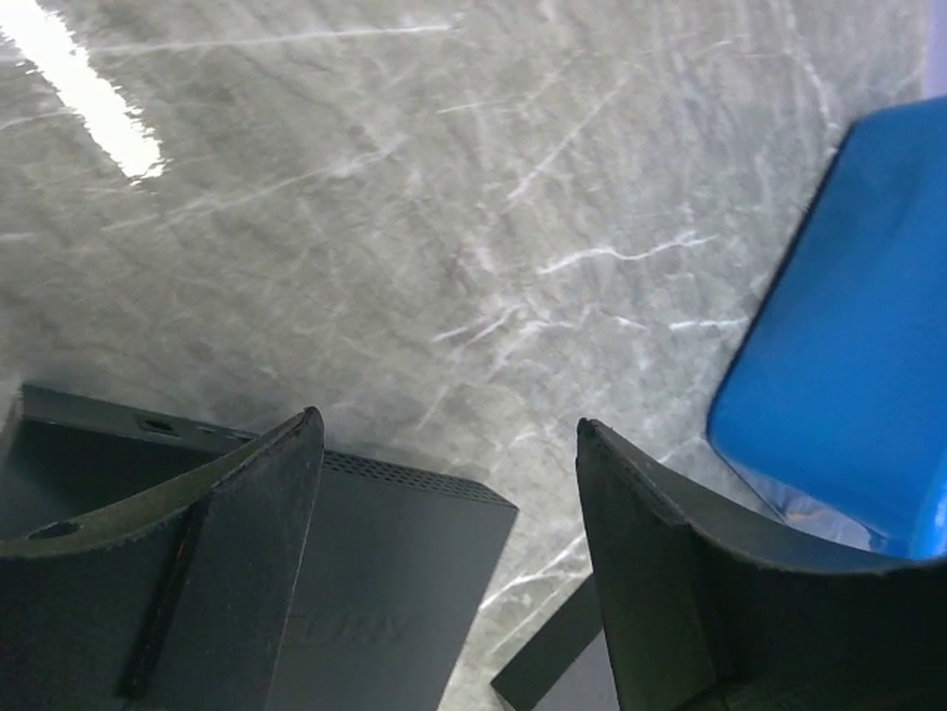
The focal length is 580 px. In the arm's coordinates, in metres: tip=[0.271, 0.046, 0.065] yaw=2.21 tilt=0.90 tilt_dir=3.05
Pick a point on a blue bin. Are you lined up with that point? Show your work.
Blue bin: at (830, 408)
Where the gripper would land if lowered vertically: (346, 379)
Gap right in the picture ≈ 0.230 m
Gap up in the picture ≈ -0.041 m
Picture right, in the arm's axes = (cos(yaw), sin(yaw)) = (cos(2.21), sin(2.21)) = (-0.597, 0.803)
Picture up, in the arm's axes = (-sin(yaw), cos(yaw)) = (-0.803, -0.597)
Move = gap right × picture right + gap up × picture up = 0.230 × (-0.597, 0.803) + (-0.041) × (-0.803, -0.597) = (-0.104, 0.209) m
Target = tip + move = (0.271, 0.046) + (-0.104, 0.209) = (0.167, 0.255) m
Length of the move = √((-0.104)² + 0.209²) = 0.233 m
Lined up (within 0.02 m)? 0.233 ≥ 0.02, so no
